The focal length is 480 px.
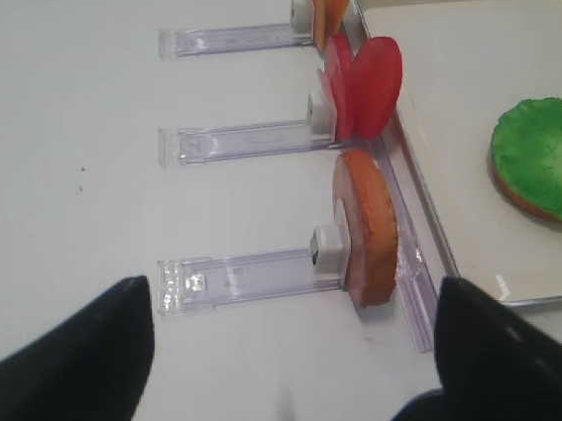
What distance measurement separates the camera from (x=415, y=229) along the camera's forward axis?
363 millimetres

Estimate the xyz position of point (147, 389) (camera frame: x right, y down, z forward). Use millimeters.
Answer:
(-81, 109, 306)

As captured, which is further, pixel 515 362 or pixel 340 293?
pixel 340 293

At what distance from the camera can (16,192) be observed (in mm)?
385

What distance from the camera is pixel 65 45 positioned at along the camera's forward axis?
0.480m

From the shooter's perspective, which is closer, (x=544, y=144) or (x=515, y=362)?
(x=515, y=362)

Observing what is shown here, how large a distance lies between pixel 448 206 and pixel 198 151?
20.7 cm

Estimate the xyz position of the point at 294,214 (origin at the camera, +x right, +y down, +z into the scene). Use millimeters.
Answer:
(11, 3, 373)

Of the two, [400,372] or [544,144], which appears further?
[544,144]

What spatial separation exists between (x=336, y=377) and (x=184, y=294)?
0.375 feet

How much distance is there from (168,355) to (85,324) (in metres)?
0.237

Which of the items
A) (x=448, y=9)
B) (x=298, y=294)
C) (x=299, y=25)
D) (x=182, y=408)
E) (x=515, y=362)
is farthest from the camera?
(x=448, y=9)

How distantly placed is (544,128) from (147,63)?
14.12 inches

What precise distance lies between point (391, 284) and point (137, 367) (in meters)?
0.188

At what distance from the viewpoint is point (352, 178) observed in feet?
0.907

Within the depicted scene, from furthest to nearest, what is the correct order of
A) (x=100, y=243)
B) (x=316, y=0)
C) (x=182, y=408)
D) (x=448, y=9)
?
(x=448, y=9)
(x=316, y=0)
(x=100, y=243)
(x=182, y=408)

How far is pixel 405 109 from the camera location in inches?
16.93

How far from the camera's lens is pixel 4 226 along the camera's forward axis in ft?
1.212

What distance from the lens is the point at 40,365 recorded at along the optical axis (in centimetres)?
8.0

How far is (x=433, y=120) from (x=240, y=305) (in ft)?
0.766

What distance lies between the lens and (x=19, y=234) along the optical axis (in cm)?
36.6

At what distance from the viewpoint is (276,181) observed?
389 millimetres

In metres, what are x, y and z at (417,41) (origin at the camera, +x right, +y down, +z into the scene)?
(0.137, -0.170, 0.477)
